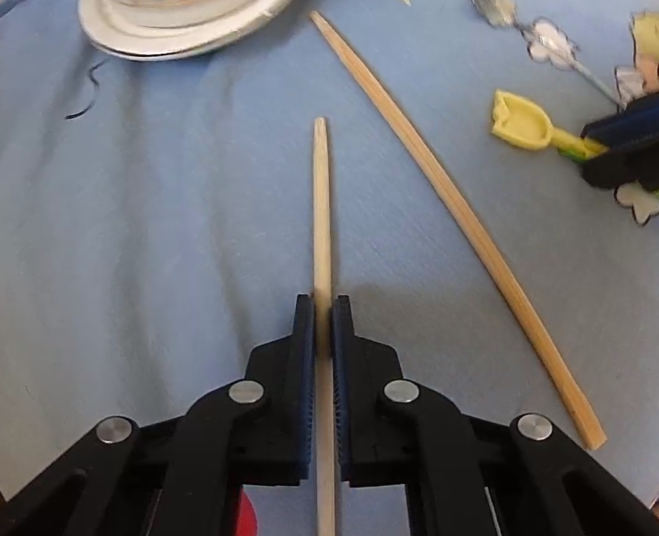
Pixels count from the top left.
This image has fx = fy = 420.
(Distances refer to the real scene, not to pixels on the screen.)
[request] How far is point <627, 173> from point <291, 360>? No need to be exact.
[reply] About 132 millimetres
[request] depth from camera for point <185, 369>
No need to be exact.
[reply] About 123 millimetres
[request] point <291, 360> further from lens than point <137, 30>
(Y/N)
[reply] N
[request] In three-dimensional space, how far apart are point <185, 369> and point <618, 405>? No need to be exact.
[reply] About 152 millimetres
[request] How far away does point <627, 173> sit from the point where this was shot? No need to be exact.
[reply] About 124 millimetres
